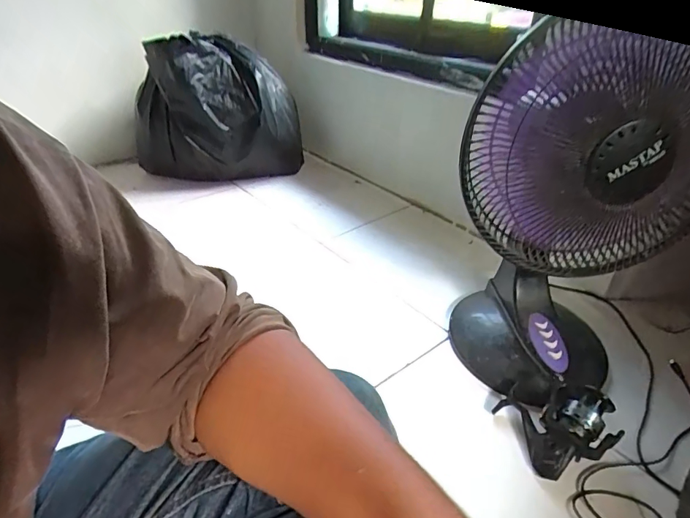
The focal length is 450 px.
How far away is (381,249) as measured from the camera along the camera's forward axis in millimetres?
1099

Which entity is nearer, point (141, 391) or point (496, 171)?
point (141, 391)

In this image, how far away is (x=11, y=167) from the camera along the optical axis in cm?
19.8

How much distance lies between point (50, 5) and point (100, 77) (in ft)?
0.71

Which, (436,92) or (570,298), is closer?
(570,298)

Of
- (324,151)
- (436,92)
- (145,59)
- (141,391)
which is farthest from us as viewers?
(324,151)

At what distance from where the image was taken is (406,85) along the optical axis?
1.14 m

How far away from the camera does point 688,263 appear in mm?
842

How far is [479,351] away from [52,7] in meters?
1.42

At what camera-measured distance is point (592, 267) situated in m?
0.60

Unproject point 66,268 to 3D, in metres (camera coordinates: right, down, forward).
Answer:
(-0.136, 0.004, 0.218)

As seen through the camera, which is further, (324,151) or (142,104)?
(324,151)

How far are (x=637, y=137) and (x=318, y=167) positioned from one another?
1.09 m

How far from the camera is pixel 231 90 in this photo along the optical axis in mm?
1203

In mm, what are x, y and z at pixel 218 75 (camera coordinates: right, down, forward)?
(-335, -484, 1180)

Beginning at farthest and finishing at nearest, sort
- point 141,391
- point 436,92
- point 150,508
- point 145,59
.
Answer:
point 145,59 > point 436,92 > point 150,508 > point 141,391

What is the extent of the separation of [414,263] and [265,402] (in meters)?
0.82

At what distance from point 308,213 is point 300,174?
0.36m

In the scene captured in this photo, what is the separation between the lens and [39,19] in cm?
125.1

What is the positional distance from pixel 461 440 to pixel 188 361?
48.4 cm

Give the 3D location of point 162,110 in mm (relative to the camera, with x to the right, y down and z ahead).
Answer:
(-503, -408, 1232)

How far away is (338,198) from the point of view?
1462 millimetres

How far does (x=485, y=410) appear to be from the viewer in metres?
0.67
